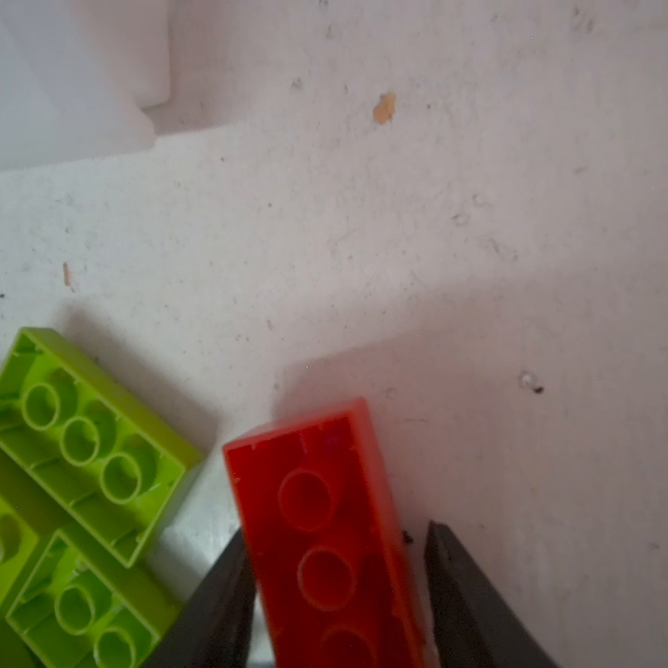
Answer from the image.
With y growing downward, would a filter keeping objects whose y is smaller than the y of the lime green lego at (93, 446) keep the green brick at (93, 613)? Answer: no
If I push the green brick at (93, 613) from its left side, will it move away from the centre or toward the centre of the photo? Answer: toward the centre
Which is safer from a crop that removes the top part of the photo, the lime green lego at (93, 446) or the green brick at (93, 613)? Answer: the green brick
